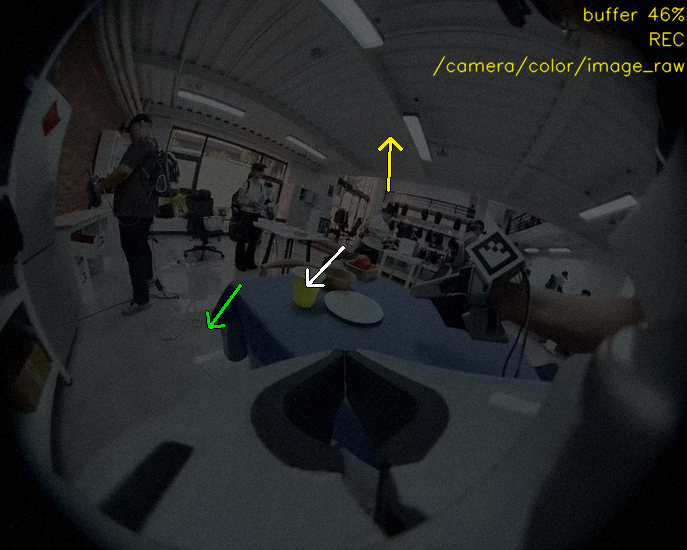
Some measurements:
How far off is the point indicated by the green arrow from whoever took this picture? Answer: From the look of it, the point indicated by the green arrow is 1.06 meters from the camera.
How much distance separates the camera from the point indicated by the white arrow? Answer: The point indicated by the white arrow is at a depth of 0.33 meters.
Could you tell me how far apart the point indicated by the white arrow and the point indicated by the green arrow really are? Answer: The segment joining the point indicated by the white arrow and the point indicated by the green arrow has a length of 1.32 meters.
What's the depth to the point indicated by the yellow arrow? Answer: Along the camera's viewing axis, the point indicated by the yellow arrow is 2.58 meters out.
